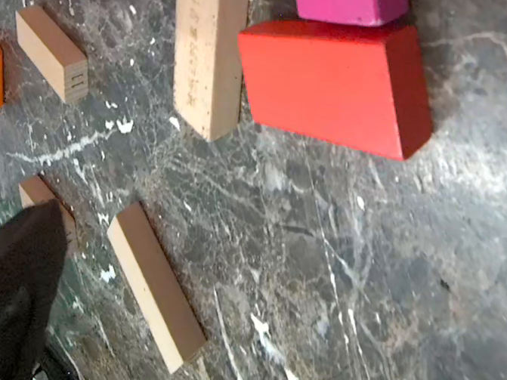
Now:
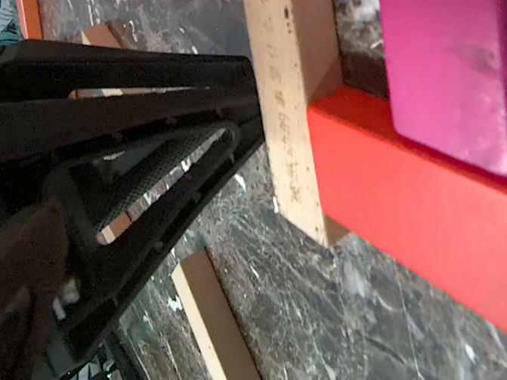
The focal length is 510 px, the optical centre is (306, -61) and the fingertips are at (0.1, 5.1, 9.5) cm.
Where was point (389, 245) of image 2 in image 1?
[299, 125]
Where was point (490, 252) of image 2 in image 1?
[370, 95]
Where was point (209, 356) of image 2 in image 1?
[148, 305]
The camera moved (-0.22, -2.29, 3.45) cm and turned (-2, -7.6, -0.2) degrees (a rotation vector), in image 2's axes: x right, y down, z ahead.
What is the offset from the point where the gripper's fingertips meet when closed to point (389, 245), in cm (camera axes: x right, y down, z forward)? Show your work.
In image 1: (299, 125)
Lens distortion: small
With the camera's turn undone = (299, 125) rotated by (2, 7.6, 0.2) degrees = (366, 106)
Shift in y = 106 - 245 = -139 px
Pixels from centre = 106 - (-61) = 167 px
Depth = (focal length × move down - pixels from centre × move ahead) / shift = (510 × (-2.29) - 167 × 3.45) / (-139) = (-1167.9 - 576.15) / (-139) = -1744.05 / (-139) = 12.5 cm
Right of the camera ≈ 2.1 cm
Down from the camera ≈ 7.0 cm
Offset = (right, down, depth) - fingertips = (2.1, 7.0, 12.5) - (0.1, 5.1, 9.5) = (2.0, 1.9, 3.0) cm
Between the fingers? no
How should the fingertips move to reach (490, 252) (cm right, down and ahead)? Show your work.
In image 1: (370, 95)
Lens distortion: small
With the camera's turn undone = (370, 95) rotated by (2, 7.6, 0.2) degrees = (439, 80)
Shift in y = 80 - 252 = -172 px
Pixels from centre = 80 - (-61) = 141 px
Depth = (focal length × move down - pixels from centre × move ahead) / shift = (510 × (-2.29) - 141 × 3.45) / (-172) = (-1167.9 - 486.45) / (-172) = -1654.35 / (-172) = 9.6 cm
Right of the camera ≈ 3.5 cm
Down from the camera ≈ 5.5 cm
Offset = (right, down, depth) - fingertips = (3.5, 5.5, 9.6) - (0.1, 5.1, 9.5) = (3.4, 0.4, 0.1) cm
Between the fingers? maybe
